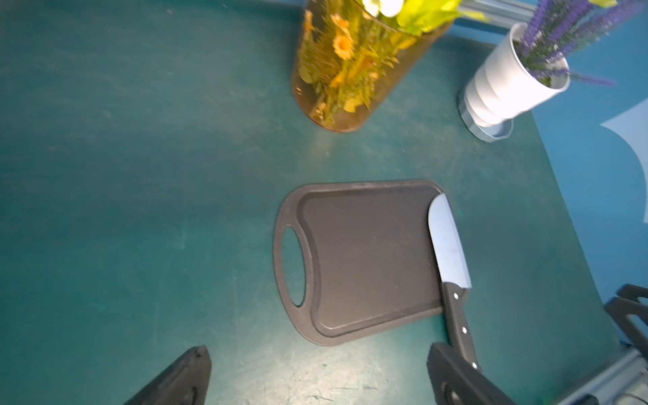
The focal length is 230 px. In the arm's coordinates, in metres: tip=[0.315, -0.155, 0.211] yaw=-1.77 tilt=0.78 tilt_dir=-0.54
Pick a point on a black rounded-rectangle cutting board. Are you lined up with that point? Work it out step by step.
Black rounded-rectangle cutting board: pixel (358, 225)
Where the gripper would land, going straight down: (269, 300)
Error right in the image ≈ 0.124 m
Error up in the image ≈ 0.093 m
Image right, in the arm's axes = (cos(yaw), sin(yaw)) = (cos(-1.77), sin(-1.77)) = (-0.198, -0.980)
Image up, in the arm's axes = (-sin(yaw), cos(yaw)) = (0.980, -0.198)
Move = error right × image right + error up × image up = 0.124 × (-0.198, -0.980) + 0.093 × (0.980, -0.198) = (0.067, -0.140) m
Target = tip + move = (0.315, -0.155) + (0.067, -0.140) = (0.382, -0.295) m
Length of the move = √(0.067² + (-0.140)²) = 0.155 m
Lined up (within 0.02 m)? 0.155 ≥ 0.02, so no
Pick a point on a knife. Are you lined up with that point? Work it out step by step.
Knife: pixel (446, 242)
Where the gripper would land, going straight down: (269, 300)
Error right in the image ≈ 0.280 m
Error up in the image ≈ 0.076 m
Image right, in the arm's axes = (cos(yaw), sin(yaw)) = (cos(-1.77), sin(-1.77)) = (-0.198, -0.980)
Image up, in the arm's axes = (-sin(yaw), cos(yaw)) = (0.980, -0.198)
Move = error right × image right + error up × image up = 0.280 × (-0.198, -0.980) + 0.076 × (0.980, -0.198) = (0.019, -0.289) m
Target = tip + move = (0.315, -0.155) + (0.019, -0.289) = (0.334, -0.444) m
Length of the move = √(0.019² + (-0.289)²) = 0.290 m
Lined up (within 0.02 m)? 0.290 ≥ 0.02, so no
